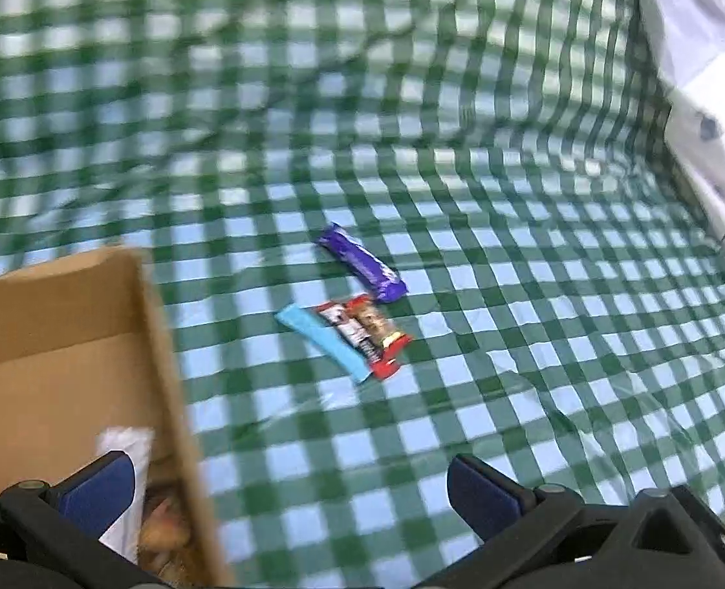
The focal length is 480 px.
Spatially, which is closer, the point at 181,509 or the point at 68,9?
the point at 181,509

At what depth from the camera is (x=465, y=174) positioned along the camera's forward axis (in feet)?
2.246

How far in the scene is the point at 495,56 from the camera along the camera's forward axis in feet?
2.092

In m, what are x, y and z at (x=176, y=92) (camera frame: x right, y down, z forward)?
(-0.217, -0.253, 0.521)

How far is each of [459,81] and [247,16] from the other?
0.310 meters

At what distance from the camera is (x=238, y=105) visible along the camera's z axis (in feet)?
1.805

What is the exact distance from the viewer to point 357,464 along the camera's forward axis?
1.282ft

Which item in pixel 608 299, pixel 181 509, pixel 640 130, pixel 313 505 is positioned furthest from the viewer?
pixel 640 130

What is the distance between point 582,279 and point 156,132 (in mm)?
571

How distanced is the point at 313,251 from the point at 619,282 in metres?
0.422

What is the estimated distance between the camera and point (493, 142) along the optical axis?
28.17 inches

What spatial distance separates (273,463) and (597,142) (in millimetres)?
800

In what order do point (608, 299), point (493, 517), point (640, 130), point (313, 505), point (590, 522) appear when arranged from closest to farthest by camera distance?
1. point (590, 522)
2. point (493, 517)
3. point (313, 505)
4. point (608, 299)
5. point (640, 130)

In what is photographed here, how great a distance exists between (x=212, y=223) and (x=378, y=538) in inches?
15.33

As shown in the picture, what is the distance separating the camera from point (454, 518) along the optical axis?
37.1 centimetres

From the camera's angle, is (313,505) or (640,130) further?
(640,130)

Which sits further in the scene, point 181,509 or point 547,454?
point 547,454

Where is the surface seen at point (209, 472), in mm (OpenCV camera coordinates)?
(-124, 146, 361)

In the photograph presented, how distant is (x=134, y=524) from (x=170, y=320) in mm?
224

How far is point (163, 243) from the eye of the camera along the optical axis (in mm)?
513

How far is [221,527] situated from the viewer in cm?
33.3

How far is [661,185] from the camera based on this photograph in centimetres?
81.0

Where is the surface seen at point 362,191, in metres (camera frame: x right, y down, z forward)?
(0.002, -0.134, 0.621)
